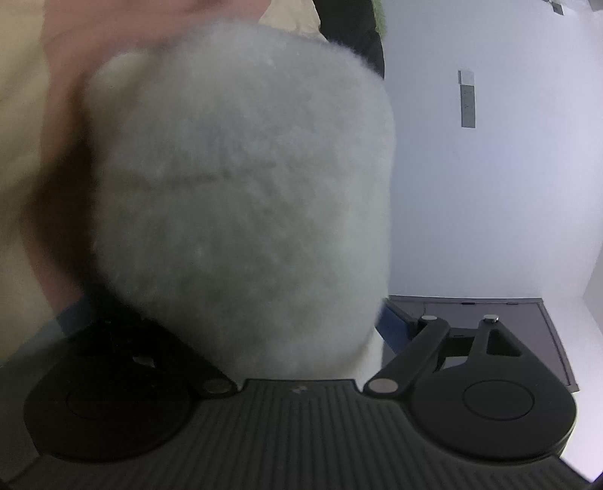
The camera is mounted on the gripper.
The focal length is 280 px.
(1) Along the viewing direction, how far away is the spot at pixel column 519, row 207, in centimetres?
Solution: 143.3 centimetres
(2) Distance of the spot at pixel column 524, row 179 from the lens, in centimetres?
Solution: 134.8 centimetres
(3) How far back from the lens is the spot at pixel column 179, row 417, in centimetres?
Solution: 4.7 centimetres
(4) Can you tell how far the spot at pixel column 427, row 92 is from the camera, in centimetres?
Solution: 135.6 centimetres
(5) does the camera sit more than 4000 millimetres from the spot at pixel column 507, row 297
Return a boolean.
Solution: false
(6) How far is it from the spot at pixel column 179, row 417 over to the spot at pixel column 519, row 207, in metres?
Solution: 2.042 metres
